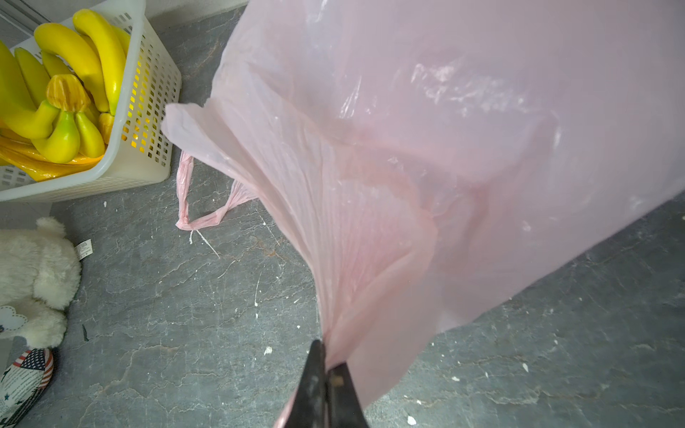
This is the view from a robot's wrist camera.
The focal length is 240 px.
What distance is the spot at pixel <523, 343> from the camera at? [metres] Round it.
0.22 metres
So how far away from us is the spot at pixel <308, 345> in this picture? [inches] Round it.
11 inches
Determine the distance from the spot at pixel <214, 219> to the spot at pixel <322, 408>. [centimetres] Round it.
32 centimetres
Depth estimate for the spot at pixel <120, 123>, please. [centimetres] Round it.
28 centimetres
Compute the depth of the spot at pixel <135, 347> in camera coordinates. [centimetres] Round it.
33 centimetres
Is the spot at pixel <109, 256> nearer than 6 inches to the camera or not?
nope
